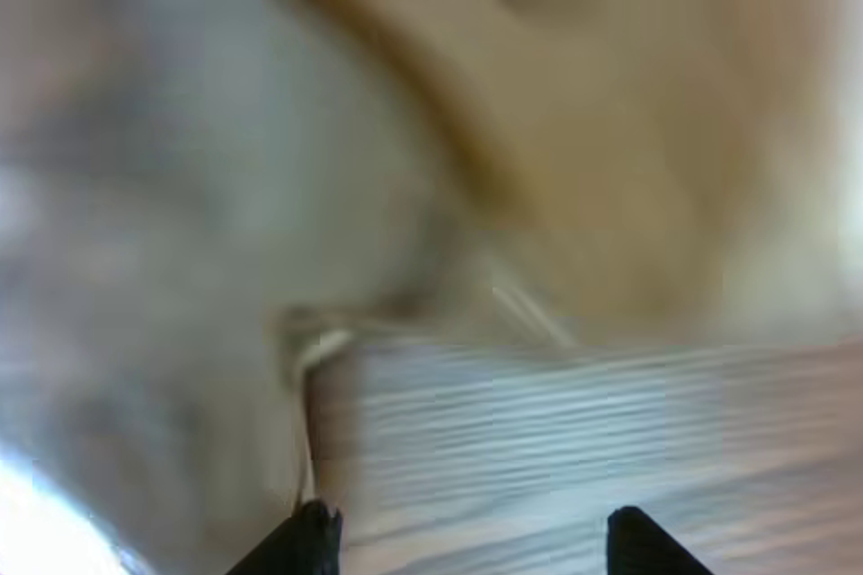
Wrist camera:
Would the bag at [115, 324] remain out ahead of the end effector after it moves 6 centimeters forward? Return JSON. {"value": false}
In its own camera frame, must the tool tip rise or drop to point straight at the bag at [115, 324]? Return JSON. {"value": "up"}
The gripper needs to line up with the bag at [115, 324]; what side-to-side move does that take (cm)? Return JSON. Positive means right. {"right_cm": -7.6}
